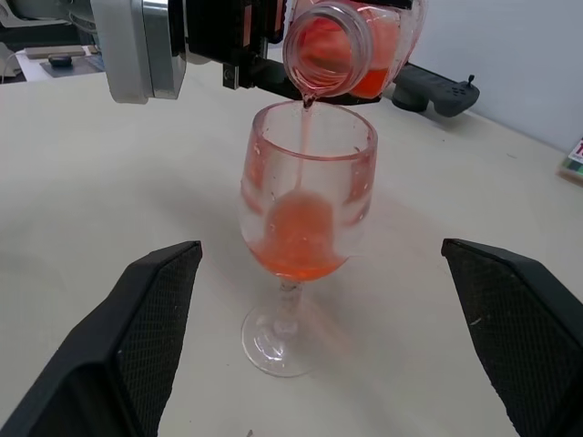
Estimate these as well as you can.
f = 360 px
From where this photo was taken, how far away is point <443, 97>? 54.9cm
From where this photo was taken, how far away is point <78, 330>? 6.1cm
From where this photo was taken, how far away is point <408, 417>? 23.3cm
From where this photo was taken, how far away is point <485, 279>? 8.3cm
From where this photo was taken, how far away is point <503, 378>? 7.6cm
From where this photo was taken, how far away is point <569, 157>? 49.2cm
